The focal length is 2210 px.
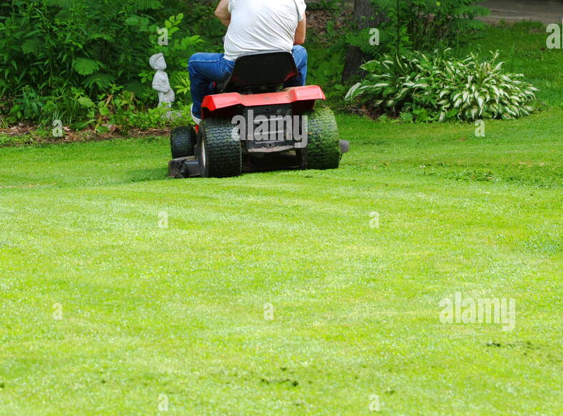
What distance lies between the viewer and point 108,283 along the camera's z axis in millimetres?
11100

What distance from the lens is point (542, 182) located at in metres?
17.2

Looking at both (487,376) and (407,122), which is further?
(407,122)

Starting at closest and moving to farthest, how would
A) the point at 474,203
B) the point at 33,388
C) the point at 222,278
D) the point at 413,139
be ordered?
the point at 33,388
the point at 222,278
the point at 474,203
the point at 413,139

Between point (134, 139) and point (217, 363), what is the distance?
1769 cm

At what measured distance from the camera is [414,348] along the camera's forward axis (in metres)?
9.22

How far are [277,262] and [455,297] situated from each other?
1577mm

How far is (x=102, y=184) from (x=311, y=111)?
2.09 m

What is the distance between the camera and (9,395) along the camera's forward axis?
797cm

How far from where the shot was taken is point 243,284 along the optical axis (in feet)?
36.6

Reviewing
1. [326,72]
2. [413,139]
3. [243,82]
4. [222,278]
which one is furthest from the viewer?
[326,72]

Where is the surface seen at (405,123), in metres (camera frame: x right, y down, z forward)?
(1.55, -1.05, 27.51)

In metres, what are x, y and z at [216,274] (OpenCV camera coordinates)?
(-0.34, 0.34, 11.52)

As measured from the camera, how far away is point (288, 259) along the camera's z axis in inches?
478

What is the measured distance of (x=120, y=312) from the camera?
10.1 metres

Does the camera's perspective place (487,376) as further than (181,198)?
No

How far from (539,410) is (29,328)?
2.62 m

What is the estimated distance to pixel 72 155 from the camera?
24.2 meters

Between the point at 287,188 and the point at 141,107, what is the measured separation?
11.9 metres

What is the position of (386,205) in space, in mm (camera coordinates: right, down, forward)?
(729, -20, 15335)

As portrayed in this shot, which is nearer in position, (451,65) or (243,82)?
(243,82)

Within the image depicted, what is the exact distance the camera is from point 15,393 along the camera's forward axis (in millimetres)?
8018

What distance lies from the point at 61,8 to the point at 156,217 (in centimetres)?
1506
